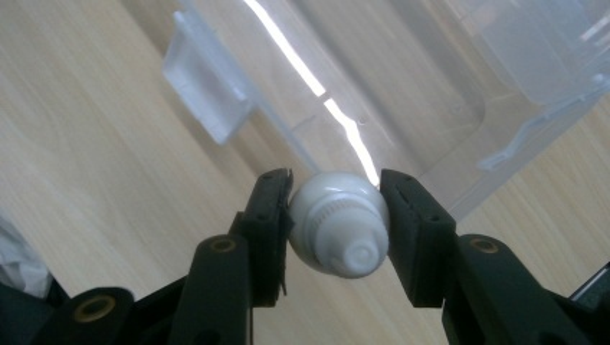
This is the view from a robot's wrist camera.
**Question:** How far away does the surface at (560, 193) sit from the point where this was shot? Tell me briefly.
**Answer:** Looks like 29.1 cm.

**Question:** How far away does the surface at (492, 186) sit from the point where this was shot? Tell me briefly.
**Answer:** Looks like 28.7 cm.

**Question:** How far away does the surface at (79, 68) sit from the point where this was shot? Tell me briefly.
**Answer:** Looks like 25.9 cm.

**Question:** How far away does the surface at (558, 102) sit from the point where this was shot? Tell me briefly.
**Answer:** Looks like 29.5 cm.

